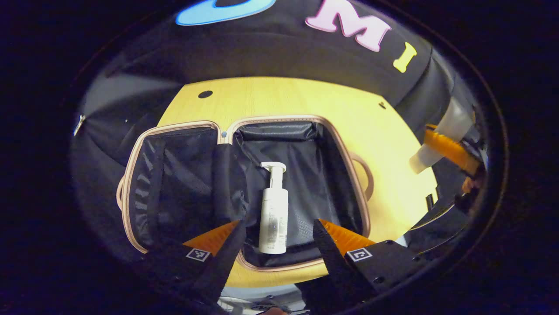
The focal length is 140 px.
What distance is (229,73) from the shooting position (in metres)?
0.401

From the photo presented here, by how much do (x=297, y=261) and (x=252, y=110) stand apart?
444 mm

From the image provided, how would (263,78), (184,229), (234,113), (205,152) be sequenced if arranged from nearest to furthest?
(184,229) → (205,152) → (234,113) → (263,78)

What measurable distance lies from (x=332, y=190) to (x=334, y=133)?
0.141 meters

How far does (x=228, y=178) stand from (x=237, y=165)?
0.043 metres

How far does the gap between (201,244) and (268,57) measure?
0.550 metres

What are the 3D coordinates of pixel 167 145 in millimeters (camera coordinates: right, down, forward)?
(-280, -42, 259)

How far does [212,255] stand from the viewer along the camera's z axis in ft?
0.215

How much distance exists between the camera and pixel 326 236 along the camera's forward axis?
10.2 centimetres

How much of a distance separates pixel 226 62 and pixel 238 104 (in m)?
0.197

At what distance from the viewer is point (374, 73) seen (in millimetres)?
429

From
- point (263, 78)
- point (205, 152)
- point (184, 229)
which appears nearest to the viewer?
point (184, 229)

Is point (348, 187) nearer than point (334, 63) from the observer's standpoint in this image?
Yes

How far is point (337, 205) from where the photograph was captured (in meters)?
0.263

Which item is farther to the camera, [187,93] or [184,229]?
[187,93]

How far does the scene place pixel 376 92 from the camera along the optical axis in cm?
56.8

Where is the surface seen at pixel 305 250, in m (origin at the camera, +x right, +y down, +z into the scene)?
(0.042, 0.188, 0.211)

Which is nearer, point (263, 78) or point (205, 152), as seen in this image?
point (205, 152)

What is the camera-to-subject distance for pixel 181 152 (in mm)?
261

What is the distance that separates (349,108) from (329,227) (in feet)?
1.753

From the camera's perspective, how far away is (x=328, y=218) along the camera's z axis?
0.258 metres

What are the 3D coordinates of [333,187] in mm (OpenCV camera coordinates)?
(107, 65, 279)

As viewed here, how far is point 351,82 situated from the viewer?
19.76 inches
